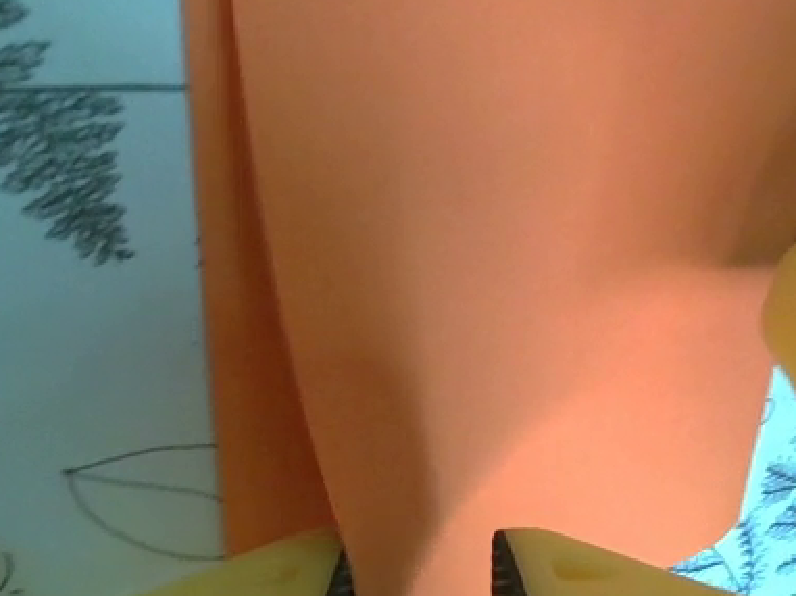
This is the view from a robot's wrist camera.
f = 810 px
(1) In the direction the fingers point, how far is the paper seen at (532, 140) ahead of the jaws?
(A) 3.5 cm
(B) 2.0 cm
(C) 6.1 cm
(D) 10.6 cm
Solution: (B) 2.0 cm
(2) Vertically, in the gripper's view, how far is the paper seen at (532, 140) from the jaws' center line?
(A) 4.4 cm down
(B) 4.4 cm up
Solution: (B) 4.4 cm up
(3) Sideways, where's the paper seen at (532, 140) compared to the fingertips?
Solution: 1.2 cm to the right
